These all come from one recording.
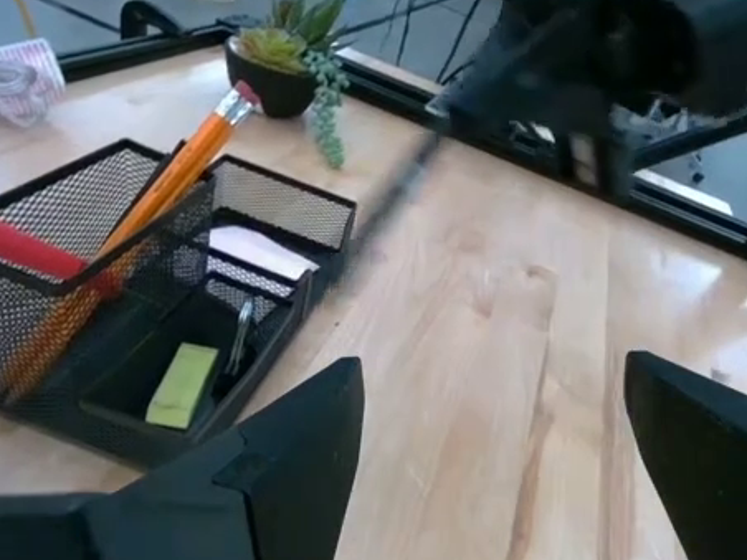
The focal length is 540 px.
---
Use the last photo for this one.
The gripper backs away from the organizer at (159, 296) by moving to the right.
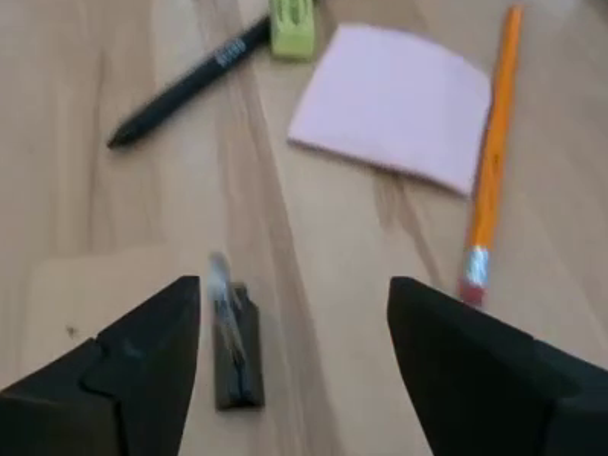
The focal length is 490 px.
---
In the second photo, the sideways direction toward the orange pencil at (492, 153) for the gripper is right.
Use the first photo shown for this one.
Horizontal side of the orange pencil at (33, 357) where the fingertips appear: right
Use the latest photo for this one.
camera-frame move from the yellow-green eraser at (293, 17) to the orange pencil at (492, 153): 7.6 centimeters to the right, 6.8 centimeters down and 3.7 centimeters back
